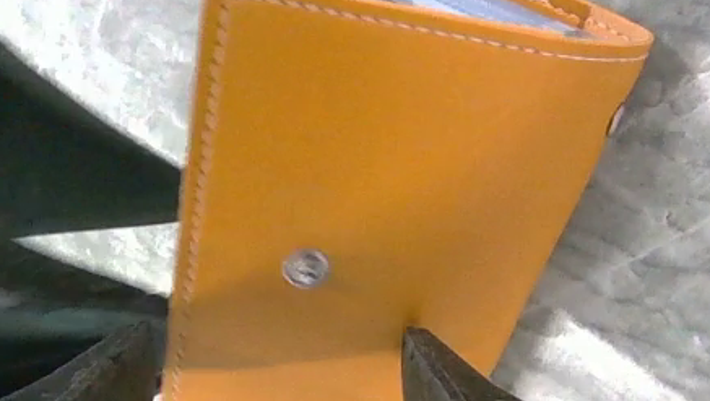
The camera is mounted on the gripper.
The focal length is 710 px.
Query: Is the point at 543,280 or the point at 158,46 the nearer one?
Result: The point at 543,280
Query: What distance is the point at 244,98 from the camera at? Round it.
Result: 12 cm
Query: Give me the depth of the point at 8,380. Round it.
Result: 15 cm
Query: How far does the point at 12,168 lie from the point of view of this shot? Round it.
Result: 19 cm
Query: What's the range from the camera to the point at 543,336? Round it.
Result: 17 cm
Query: Does the point at 450,133 sit beyond the 22 cm mark from the camera?
Result: Nope
